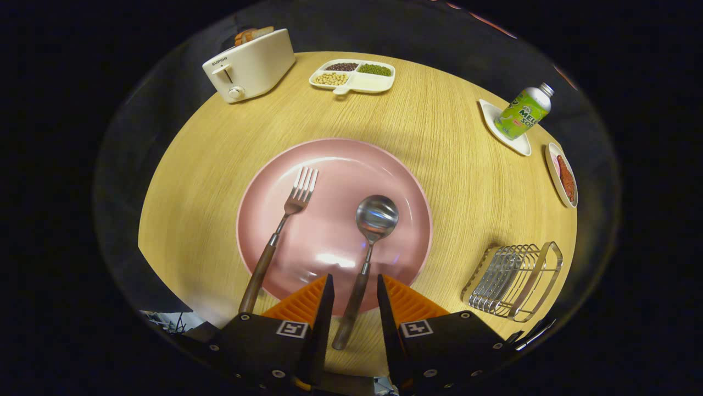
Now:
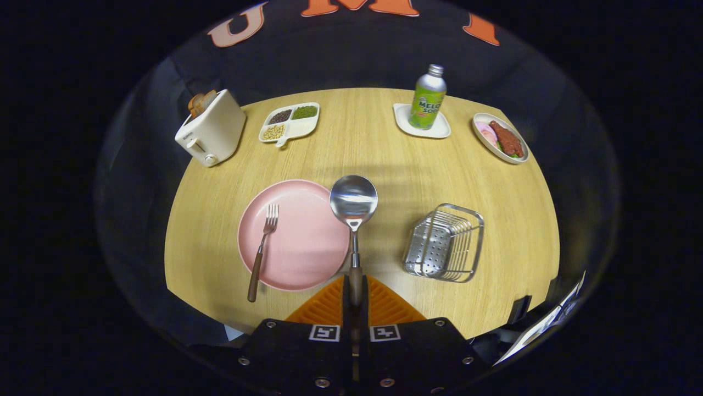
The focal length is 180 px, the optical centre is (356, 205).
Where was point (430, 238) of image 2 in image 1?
[499, 269]
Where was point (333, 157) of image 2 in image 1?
[410, 129]
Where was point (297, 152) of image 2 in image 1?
[360, 108]
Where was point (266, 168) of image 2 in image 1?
[310, 117]
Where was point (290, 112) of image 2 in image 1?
[355, 65]
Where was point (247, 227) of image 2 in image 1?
[261, 192]
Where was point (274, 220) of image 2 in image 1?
[306, 194]
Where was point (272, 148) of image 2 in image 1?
[324, 95]
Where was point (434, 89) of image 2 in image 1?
[542, 105]
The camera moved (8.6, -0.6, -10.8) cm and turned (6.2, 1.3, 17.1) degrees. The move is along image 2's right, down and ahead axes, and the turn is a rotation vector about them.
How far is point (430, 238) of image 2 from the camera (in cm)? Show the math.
Same point in image 1: (499, 269)
Lens distortion: too large to triangulate
Depth ≈ 27.0 cm
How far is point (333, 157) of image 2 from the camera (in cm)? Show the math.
Same point in image 1: (410, 129)
Lens distortion: too large to triangulate
Depth ≈ 36.1 cm
